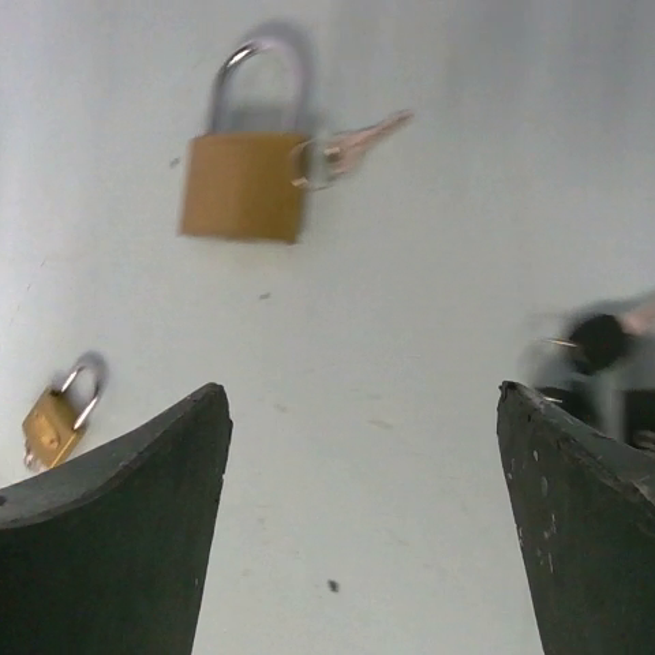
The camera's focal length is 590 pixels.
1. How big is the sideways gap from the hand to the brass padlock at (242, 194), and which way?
5.8 cm left.
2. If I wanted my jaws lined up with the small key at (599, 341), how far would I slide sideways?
8.6 cm right.
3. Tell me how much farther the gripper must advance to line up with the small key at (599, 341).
Approx. 5.0 cm.
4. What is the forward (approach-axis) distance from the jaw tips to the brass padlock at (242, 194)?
Approx. 14.3 cm.
